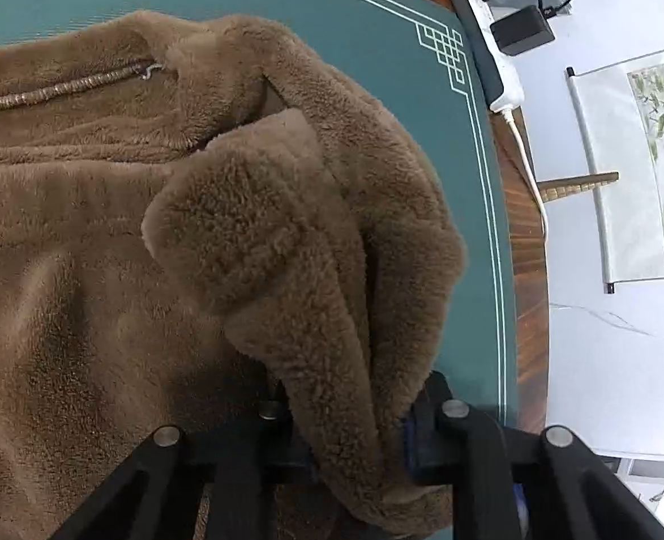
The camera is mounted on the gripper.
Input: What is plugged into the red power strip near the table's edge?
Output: The power strip is white, not red, and a black adapter sits at it.
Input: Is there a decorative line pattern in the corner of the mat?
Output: Yes, there is a pale geometric line pattern in the mat's corner.
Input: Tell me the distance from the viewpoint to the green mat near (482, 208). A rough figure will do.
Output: approx. 12 inches
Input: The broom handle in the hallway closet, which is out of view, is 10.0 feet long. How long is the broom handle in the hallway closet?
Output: 10.0 feet
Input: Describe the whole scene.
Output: A gripper with black jaws is holding a bunched fold of fuzzy brown fabric over a green mat with pale border lines. The mat lies on a wooden table, with a white power strip and cable near its edge. Beyond the table are a pale floor or wall surface and a hanging-scroll-like sheet with a dark rod at its end.
